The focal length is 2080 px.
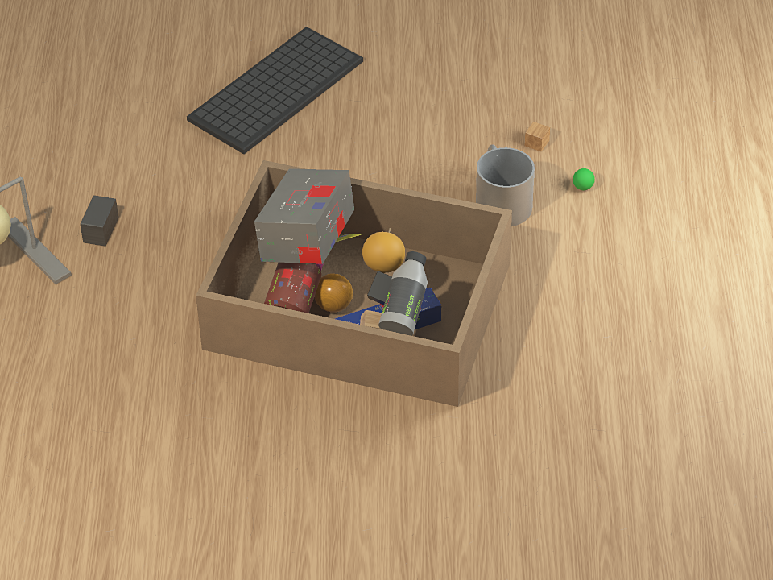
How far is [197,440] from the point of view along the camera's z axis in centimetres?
301.1

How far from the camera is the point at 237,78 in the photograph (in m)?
3.531

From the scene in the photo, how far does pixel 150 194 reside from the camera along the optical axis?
11.027 feet

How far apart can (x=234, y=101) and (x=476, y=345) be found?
68.3 cm

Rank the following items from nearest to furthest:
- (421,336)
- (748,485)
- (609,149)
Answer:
1. (748,485)
2. (421,336)
3. (609,149)

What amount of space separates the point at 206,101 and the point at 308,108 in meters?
0.172

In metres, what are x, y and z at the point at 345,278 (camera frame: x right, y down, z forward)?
(-0.063, -0.018, 3.155)

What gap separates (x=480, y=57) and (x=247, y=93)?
0.409 metres

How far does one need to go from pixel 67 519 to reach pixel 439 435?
0.545 m

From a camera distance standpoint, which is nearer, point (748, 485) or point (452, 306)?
point (748, 485)

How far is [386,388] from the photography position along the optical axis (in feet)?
10.062

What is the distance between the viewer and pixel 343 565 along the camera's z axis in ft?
9.371

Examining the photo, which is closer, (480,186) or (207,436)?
(207,436)

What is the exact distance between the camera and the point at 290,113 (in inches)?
136.68

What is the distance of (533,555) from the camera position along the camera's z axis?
286.4cm

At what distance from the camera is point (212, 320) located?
3072 mm

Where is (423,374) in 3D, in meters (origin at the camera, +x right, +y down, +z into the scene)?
(0.053, 0.123, 3.019)
